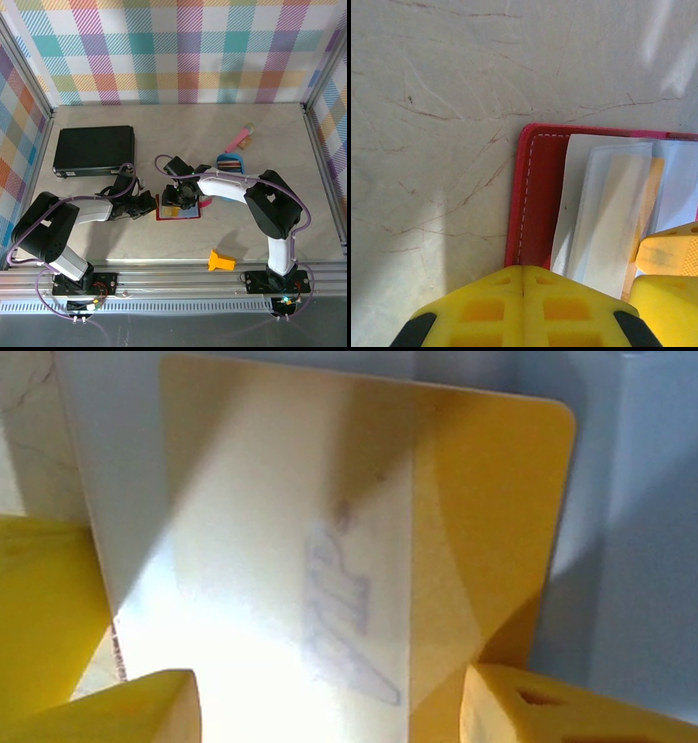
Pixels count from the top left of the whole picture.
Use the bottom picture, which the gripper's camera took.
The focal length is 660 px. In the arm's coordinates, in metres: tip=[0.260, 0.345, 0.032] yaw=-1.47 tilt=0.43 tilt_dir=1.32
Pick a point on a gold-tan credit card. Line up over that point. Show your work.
Gold-tan credit card: pixel (352, 538)
Spot straight below the gripper: (348, 673)
Offset right in the picture ≈ 0.001 m
Offset up in the picture ≈ 0.024 m
Picture right, in the arm's axes = (cos(yaw), sin(yaw)) = (cos(-1.47), sin(-1.47)) = (0.101, -0.995)
Picture up, in the arm's axes = (-sin(yaw), cos(yaw)) = (0.995, 0.101)
Move = offset right * picture right + offset up * picture up = 0.001 * (0.101, -0.995) + 0.024 * (0.995, 0.101) = (0.024, 0.001) m
Goal = tip + move = (0.260, 0.345) + (0.024, 0.001) = (0.284, 0.346) m
Distance to move = sqrt(0.024^2 + 0.001^2) = 0.024 m
Already lined up (within 0.02 m)? 0.024 >= 0.02, so no
